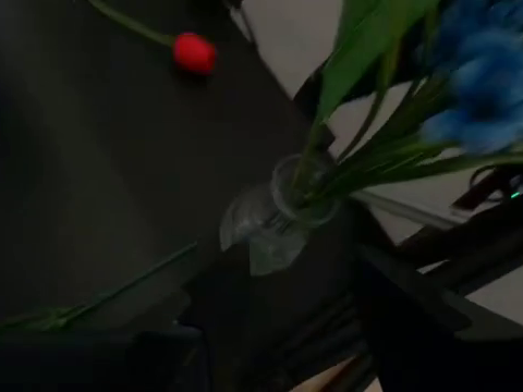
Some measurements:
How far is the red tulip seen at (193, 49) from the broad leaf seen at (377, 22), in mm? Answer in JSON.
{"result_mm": 279}
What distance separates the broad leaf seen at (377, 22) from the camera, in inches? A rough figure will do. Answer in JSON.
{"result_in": 6}
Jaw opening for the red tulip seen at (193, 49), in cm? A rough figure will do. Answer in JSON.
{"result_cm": 5}
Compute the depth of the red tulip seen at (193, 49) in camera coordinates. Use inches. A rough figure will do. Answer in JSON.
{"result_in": 15}
